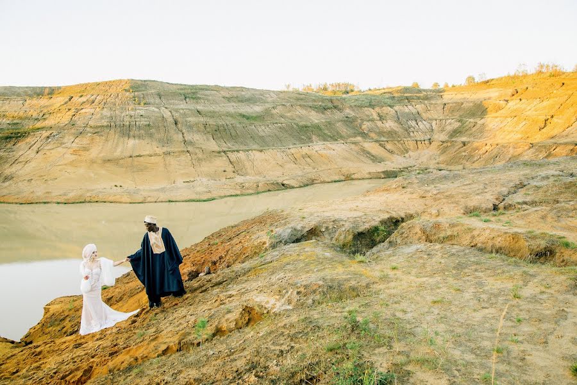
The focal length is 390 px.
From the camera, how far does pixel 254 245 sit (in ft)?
27.7

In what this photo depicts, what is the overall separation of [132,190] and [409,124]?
2521 centimetres

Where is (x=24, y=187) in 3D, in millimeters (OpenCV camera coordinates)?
(-14792, -269, 21969)

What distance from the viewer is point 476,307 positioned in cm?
392

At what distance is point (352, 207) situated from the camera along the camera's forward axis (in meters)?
10.8

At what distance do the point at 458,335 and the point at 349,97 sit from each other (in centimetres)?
3839

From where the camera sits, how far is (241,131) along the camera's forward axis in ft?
101

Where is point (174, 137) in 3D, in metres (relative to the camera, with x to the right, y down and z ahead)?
(-8.07, -3.86, 27.69)

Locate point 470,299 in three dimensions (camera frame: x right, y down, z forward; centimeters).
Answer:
(191, 113, 412)

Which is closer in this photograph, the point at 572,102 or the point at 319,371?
the point at 319,371

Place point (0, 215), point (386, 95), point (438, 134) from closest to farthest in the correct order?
point (0, 215), point (438, 134), point (386, 95)

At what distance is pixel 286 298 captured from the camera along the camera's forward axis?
4562 mm

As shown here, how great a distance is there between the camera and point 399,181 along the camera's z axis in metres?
16.5

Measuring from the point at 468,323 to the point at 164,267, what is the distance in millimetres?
3975

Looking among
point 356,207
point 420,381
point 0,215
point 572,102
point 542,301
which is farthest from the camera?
point 572,102

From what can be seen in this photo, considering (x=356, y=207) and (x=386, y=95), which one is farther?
(x=386, y=95)

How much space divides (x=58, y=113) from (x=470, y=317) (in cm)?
3129

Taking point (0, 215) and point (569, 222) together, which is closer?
point (569, 222)

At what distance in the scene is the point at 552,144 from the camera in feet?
76.1

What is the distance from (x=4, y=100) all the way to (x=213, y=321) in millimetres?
33153

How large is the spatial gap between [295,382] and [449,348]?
1260 mm

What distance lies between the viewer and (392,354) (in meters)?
3.05

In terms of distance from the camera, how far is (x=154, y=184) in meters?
23.1
